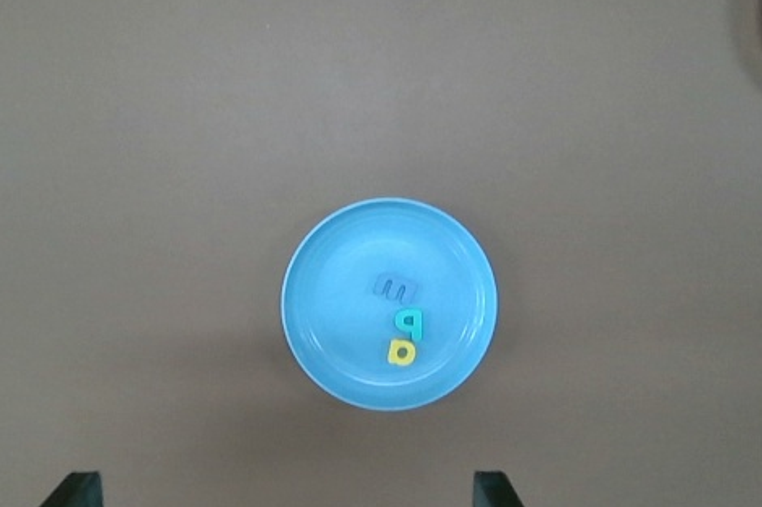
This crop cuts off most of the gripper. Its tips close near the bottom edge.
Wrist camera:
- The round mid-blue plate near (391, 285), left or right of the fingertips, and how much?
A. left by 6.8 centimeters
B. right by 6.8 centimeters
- B
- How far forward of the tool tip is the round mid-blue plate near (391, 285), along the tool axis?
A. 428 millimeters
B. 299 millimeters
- A
